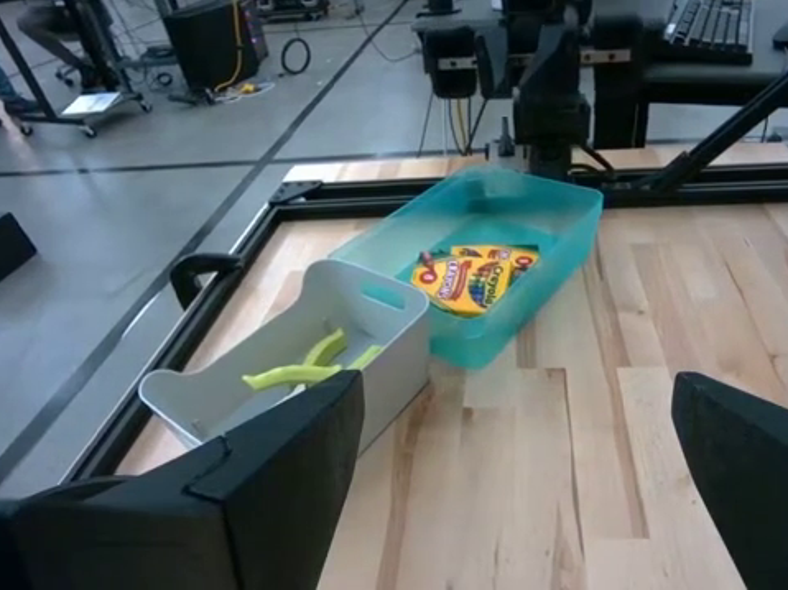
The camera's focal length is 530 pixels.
Need to know: does aligning with the grey bin at (357, 301) require a leftward move of the jaws? Reply YES or NO.
YES.
How much does the wrist need to advance for the fingertips to be even with the grey bin at (357, 301)?
0.373 m.
